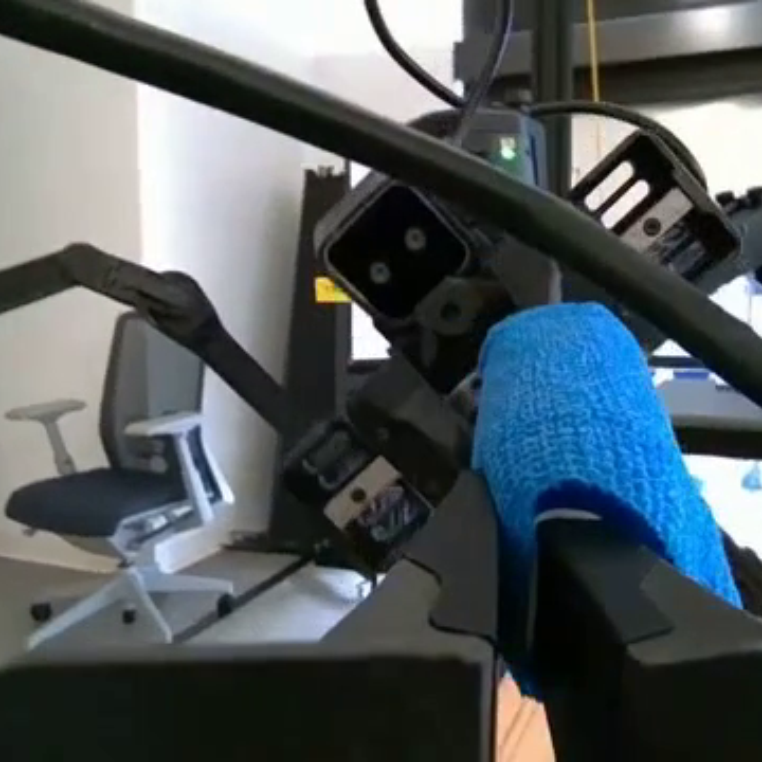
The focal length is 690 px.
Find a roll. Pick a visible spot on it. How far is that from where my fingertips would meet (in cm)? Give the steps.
Where the fingertips would meet: pixel (515, 500), depth ≈ 10.9 cm
Roll: pixel (574, 432), depth ≈ 9.2 cm
Ahead = object depth - fingertip depth = 9.2 - 10.9 = -1.7 cm
Right of the fingertips ≈ 0.6 cm
Down from the fingertips ≈ -1.2 cm
Straight-line distance = √(ahead² + right² + down²) = √((-1.7)² + 0.6² + (-1.2)²) = 2.2 cm
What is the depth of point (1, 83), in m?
2.627
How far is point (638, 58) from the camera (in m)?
3.163
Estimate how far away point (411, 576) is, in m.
0.071
